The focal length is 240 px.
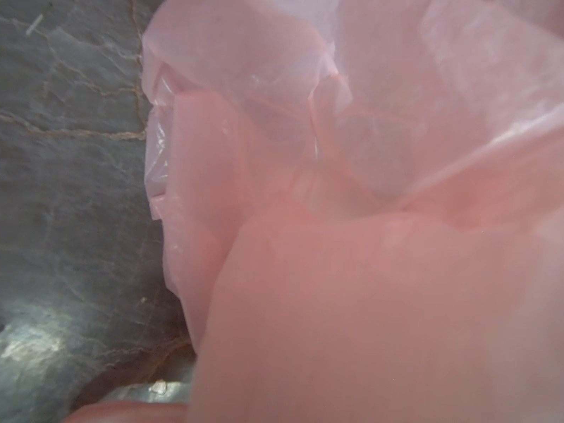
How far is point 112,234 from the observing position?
3.94 inches

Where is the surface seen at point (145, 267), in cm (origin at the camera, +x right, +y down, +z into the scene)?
(-6.2, 2.4, 10.6)

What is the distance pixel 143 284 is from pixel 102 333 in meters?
0.023

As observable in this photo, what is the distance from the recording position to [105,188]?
9.9cm

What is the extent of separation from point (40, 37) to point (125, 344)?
122mm

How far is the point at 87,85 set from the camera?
97 mm

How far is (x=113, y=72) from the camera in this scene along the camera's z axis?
10.1 centimetres

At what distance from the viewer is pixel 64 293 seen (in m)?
0.092

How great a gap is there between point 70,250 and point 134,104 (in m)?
0.064

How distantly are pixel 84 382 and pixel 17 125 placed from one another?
0.098 metres

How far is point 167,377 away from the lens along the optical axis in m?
0.109

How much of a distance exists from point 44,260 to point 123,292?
30mm

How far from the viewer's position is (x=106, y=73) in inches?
3.92

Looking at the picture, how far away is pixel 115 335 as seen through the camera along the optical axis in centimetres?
10.0

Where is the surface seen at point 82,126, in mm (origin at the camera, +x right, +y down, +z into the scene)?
(-83, -33, 96)

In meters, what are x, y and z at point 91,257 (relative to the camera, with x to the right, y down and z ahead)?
(-0.080, 0.018, 0.097)

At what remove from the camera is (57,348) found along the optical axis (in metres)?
0.091
